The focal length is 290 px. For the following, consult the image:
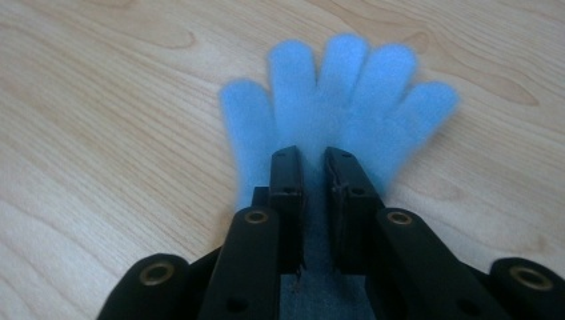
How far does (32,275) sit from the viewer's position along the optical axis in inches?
4.08

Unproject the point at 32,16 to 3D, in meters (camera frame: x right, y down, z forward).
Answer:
(-0.124, -0.071, 0.143)

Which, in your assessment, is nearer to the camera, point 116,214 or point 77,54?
point 116,214

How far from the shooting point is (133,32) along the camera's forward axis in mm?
140

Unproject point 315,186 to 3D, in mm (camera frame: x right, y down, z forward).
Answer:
(11, 9, 96)

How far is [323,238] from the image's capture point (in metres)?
0.090

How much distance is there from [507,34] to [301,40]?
0.328 ft

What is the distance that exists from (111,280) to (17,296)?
0.032 meters

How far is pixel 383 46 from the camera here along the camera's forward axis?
13.5cm

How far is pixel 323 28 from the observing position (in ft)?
0.460

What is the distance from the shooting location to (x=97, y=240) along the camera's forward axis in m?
0.108

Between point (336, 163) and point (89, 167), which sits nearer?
point (336, 163)

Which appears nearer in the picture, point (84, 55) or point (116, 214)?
point (116, 214)

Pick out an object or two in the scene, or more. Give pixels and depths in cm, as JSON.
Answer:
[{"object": "glove", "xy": [340, 106], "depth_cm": 10.9}]

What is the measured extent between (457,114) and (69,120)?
168 millimetres

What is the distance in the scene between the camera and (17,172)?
11.6 cm

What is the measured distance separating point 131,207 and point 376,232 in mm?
91

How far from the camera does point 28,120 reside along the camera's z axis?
4.89 inches
